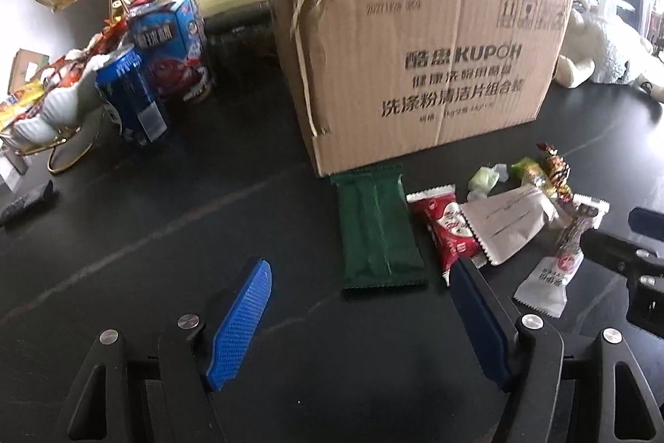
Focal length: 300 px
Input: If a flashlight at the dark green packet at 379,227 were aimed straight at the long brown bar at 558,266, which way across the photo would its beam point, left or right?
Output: right
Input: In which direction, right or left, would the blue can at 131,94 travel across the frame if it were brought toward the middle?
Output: right
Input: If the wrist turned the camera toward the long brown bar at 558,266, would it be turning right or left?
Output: right
